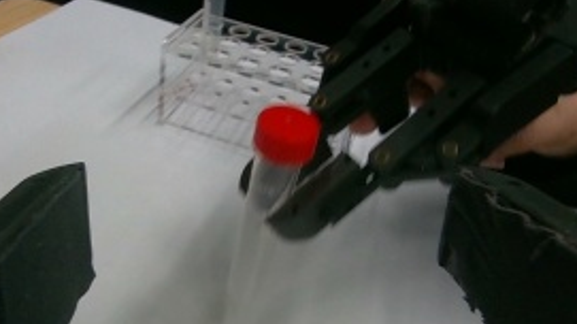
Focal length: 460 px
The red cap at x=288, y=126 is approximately 2.0 centimetres in width.
